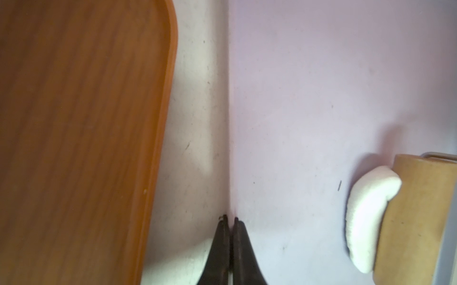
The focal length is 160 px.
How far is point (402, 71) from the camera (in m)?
0.126
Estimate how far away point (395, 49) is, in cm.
12.3
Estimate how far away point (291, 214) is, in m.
0.110
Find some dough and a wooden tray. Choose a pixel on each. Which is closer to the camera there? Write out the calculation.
Dough: at (366, 217), depth ~ 12.5 cm
Wooden tray: at (73, 123), depth ~ 6.9 cm
Depths: 6.9 < 12.5
Answer: wooden tray
